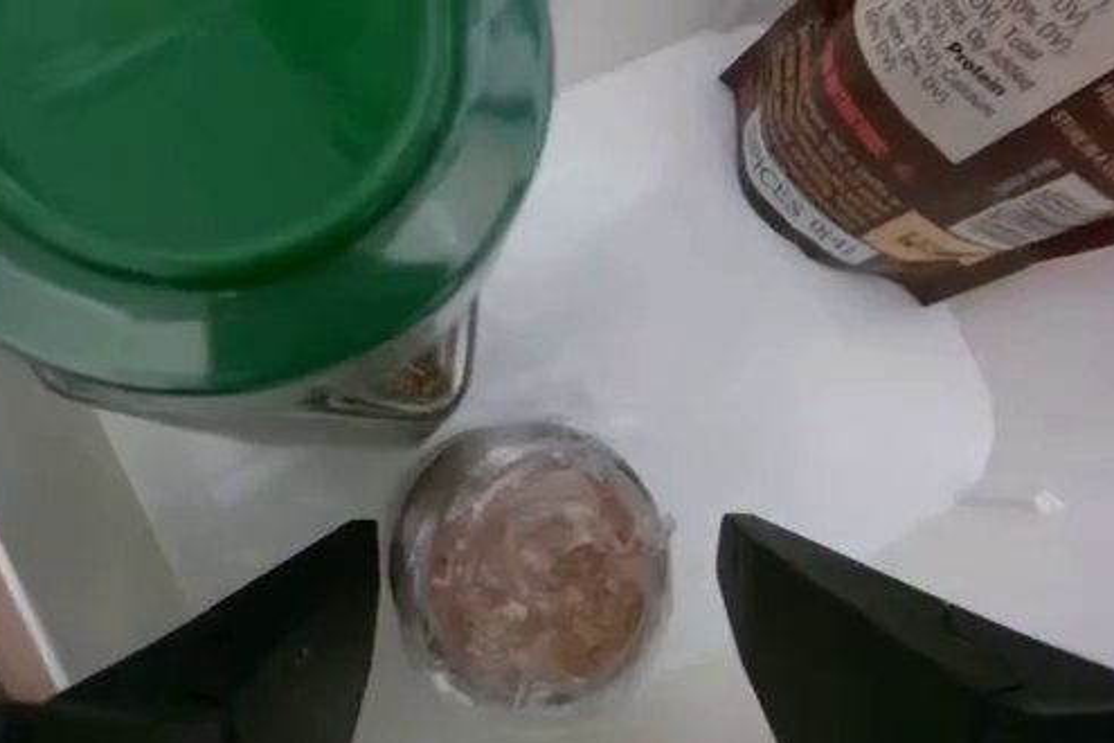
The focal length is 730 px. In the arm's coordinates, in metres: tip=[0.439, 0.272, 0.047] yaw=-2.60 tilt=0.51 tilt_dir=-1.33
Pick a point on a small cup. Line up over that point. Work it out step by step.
Small cup: at (534, 561)
Going straight down, the gripper lands at: (543, 540)
Gap right in the image ~ -0.006 m
Gap up in the image ~ -0.002 m
Image right, in the arm's axes = (cos(yaw), sin(yaw)) = (cos(-2.60), sin(-2.60)) = (-0.857, -0.516)
Image up, in the arm's axes = (-sin(yaw), cos(yaw)) = (0.516, -0.857)
Move = gap right * image right + gap up * image up = -0.006 * (-0.857, -0.516) + (-0.002) * (0.516, -0.857) = (0.004, 0.005) m
New position = tip + move = (0.439, 0.272) + (0.004, 0.005) = (0.443, 0.277) m
Distance to move = sqrt(0.004**2 + 0.005**2) = 0.006 m
Lined up to begin with (within 0.02 m)? 0.006 < 0.02, so yes
